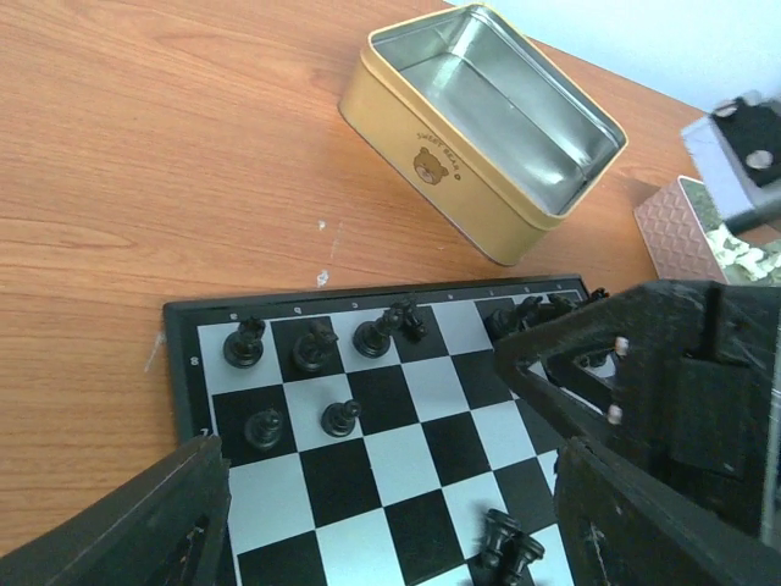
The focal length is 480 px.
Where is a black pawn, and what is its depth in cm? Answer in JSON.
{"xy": [339, 415], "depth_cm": 20.8}
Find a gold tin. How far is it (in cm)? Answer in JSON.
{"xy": [454, 97], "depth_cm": 42.6}
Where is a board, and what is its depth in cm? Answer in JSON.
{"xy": [383, 506], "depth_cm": 20.9}
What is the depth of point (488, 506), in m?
0.230
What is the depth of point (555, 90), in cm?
42.6
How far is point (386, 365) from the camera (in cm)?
24.5
